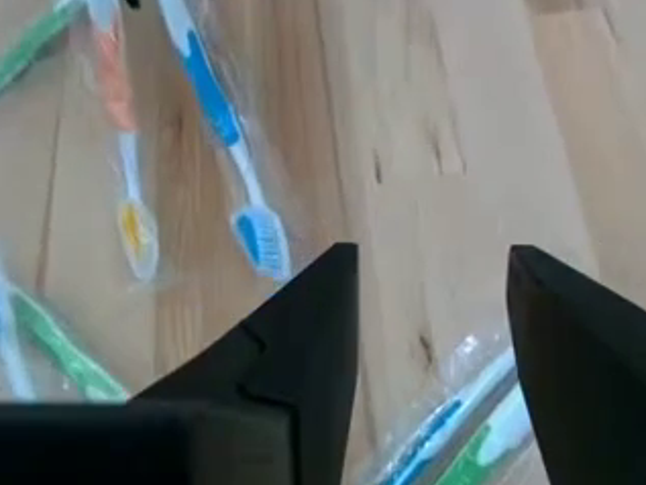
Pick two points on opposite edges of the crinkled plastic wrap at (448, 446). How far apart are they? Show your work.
Real size ~ 3.4 cm
Edges: (414, 421), (496, 483)
Size in pixels = sqrt((496 - 414)**2 + (483 - 421)**2) = 103 px
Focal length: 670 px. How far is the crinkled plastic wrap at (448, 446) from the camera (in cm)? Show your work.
Distance = focal length * real size / size in pixels = 670 * 3.4 / 103 = 22.1 cm
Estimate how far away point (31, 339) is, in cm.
24.5
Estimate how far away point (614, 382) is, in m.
0.067
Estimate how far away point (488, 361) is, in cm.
24.4
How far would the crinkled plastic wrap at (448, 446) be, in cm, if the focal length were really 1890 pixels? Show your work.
Distance = focal length * real size / size in pixels = 1890 * 3.4 / 103 = 62.4 cm
